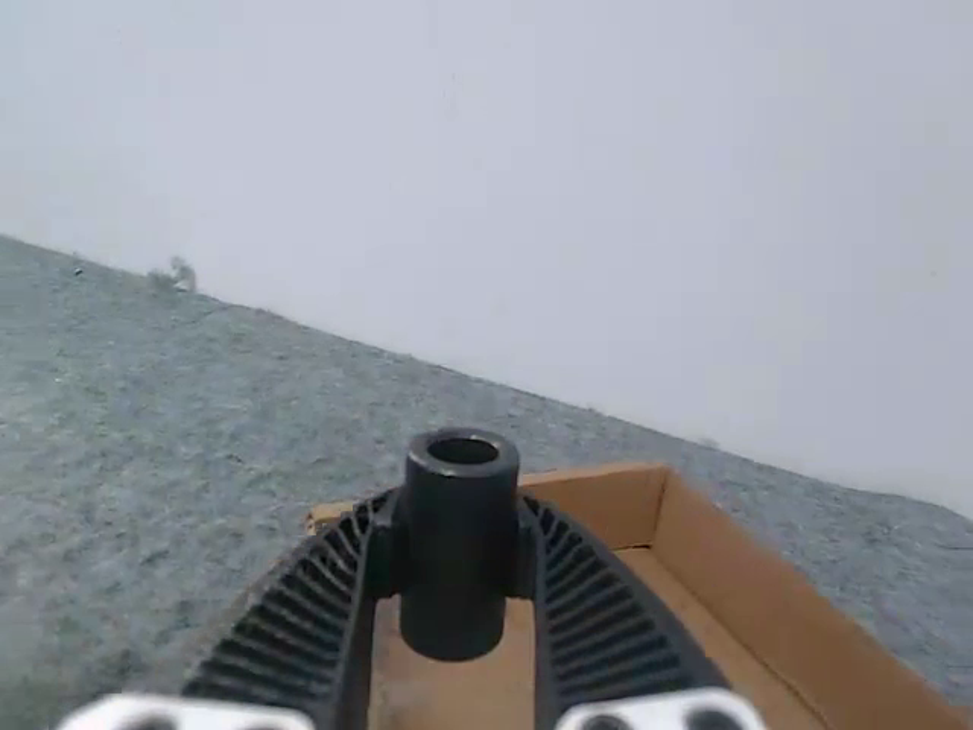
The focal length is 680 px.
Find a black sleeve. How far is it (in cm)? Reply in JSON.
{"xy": [458, 572], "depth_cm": 11.4}
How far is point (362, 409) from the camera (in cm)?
35.3
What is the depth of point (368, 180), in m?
0.391
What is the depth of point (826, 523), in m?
0.334
